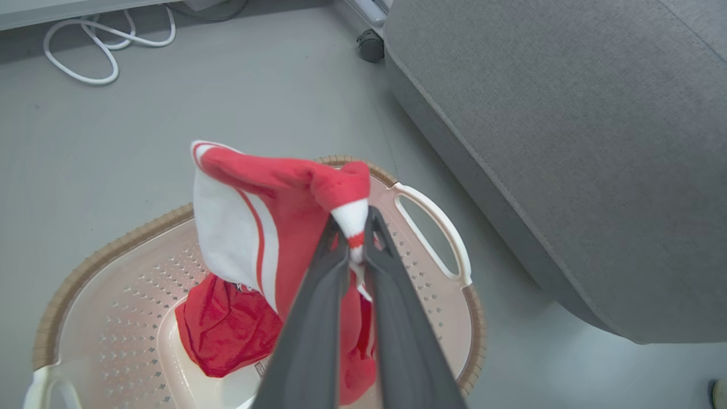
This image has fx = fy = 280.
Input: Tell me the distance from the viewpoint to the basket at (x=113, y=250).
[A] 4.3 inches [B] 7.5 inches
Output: B
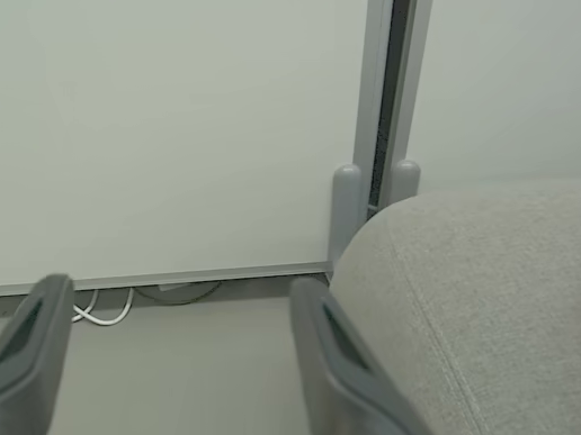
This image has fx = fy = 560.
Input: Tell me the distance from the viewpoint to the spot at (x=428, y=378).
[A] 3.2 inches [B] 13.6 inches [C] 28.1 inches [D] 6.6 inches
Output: B
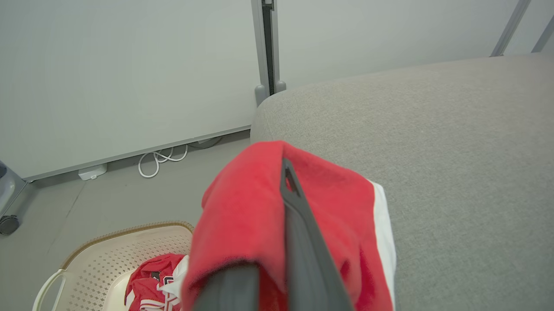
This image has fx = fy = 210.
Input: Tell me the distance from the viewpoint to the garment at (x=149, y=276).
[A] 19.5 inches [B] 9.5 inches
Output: A
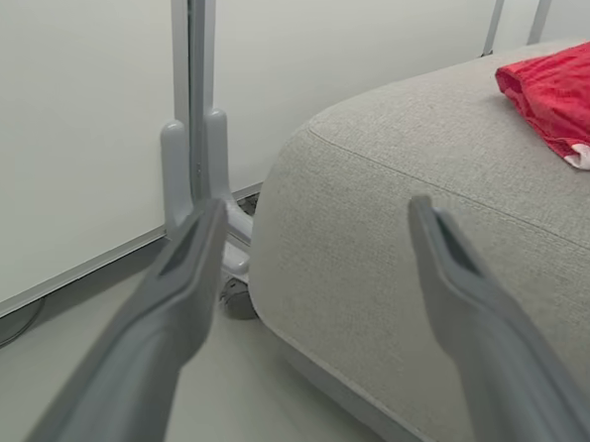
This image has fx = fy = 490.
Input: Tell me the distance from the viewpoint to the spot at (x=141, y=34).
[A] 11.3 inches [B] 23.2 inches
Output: B
